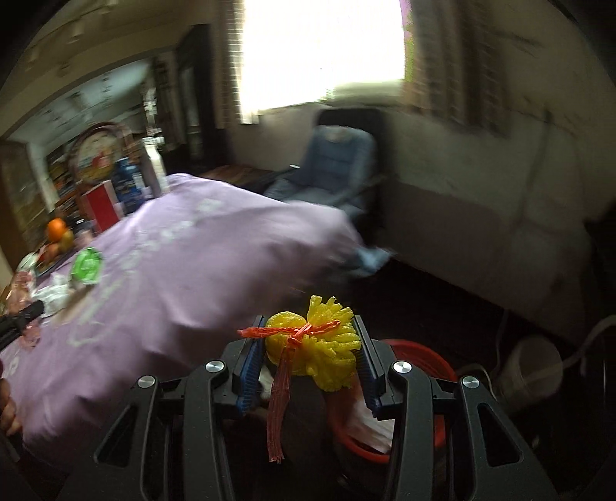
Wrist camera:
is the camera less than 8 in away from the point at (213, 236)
no
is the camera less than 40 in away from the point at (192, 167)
no
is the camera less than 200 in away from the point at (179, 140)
yes
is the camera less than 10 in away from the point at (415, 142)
no
